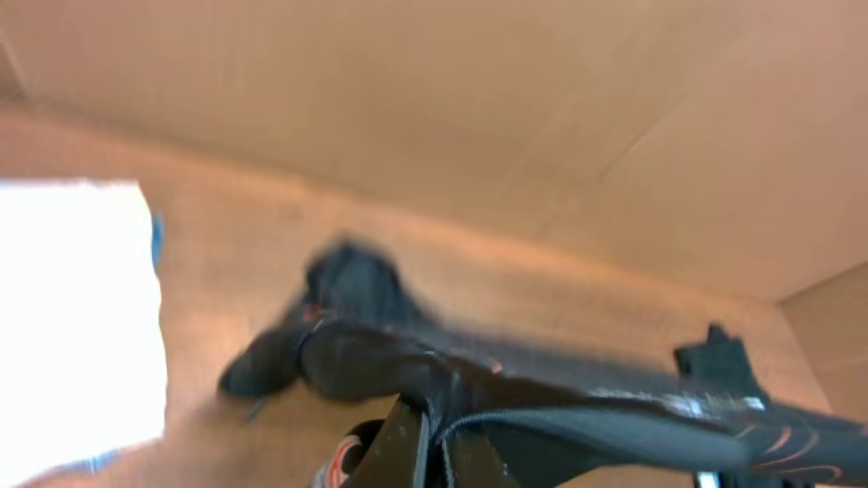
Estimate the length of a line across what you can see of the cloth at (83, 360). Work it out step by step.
Real span: about 27.7 cm
Edges: (83, 182), (83, 460)
Apparent span = 460 - 182 = 278 px
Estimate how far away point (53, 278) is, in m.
0.41
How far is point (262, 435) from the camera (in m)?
0.49
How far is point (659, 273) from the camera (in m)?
0.92
